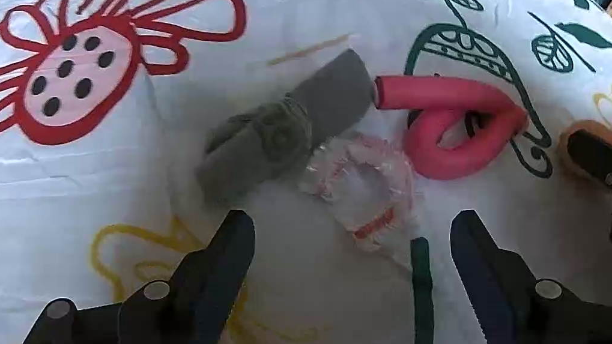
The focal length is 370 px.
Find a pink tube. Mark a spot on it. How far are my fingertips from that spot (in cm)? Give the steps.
Where the fingertips would meet: pixel (354, 216), depth ≈ 13.1 cm
Pink tube: pixel (444, 98), depth ≈ 16.5 cm
Ahead = object depth - fingertip depth = 16.5 - 13.1 = 3.4 cm
Right of the fingertips ≈ 4.0 cm
Down from the fingertips ≈ -4.4 cm
Straight-line distance = √(ahead² + right² + down²) = √(3.4² + 4.0² + (-4.4)²) = 6.8 cm
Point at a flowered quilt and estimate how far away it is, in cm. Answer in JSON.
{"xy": [107, 98], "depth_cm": 14.5}
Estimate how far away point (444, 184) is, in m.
0.162
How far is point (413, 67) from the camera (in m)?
0.209
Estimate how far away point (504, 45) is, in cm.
25.5
